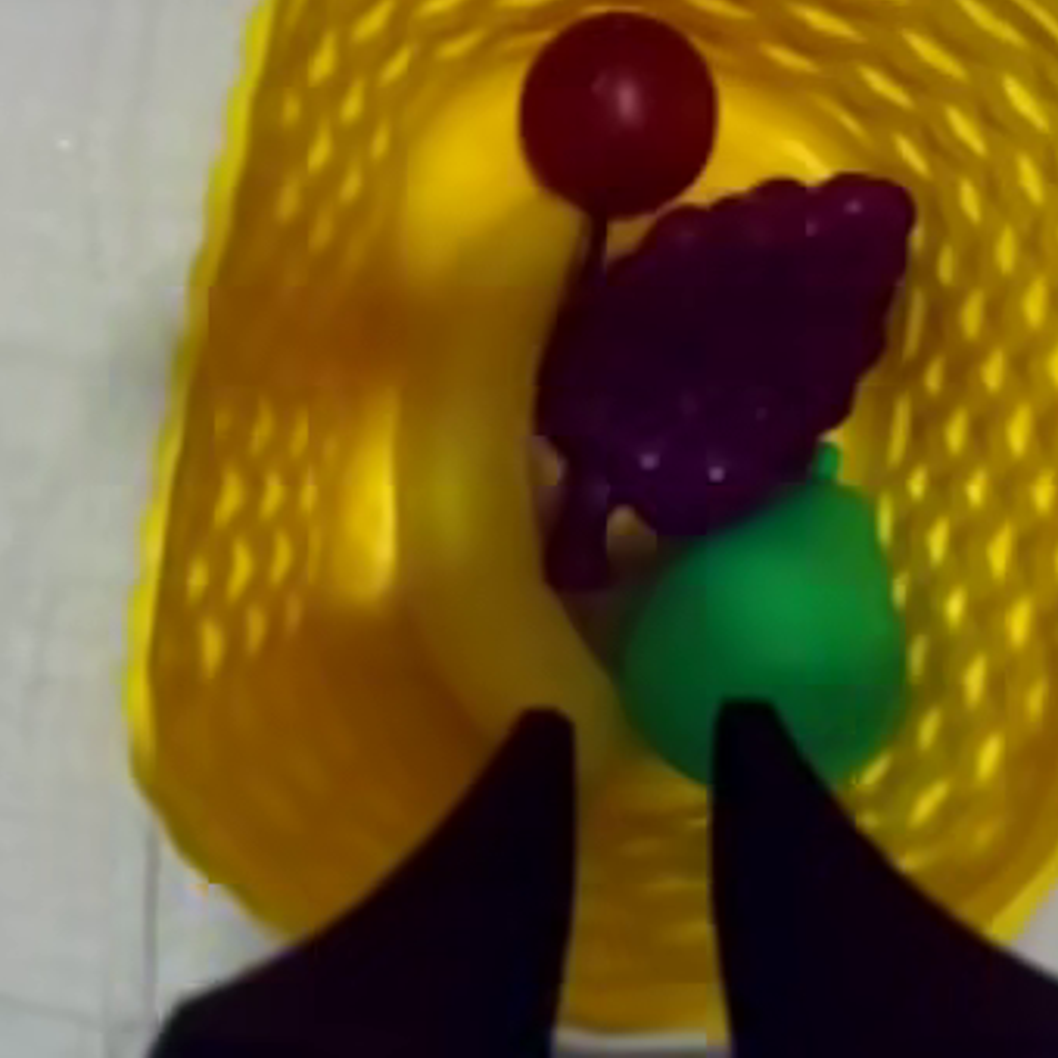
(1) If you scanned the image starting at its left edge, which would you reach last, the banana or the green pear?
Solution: The green pear.
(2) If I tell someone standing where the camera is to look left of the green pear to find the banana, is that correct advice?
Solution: Yes.
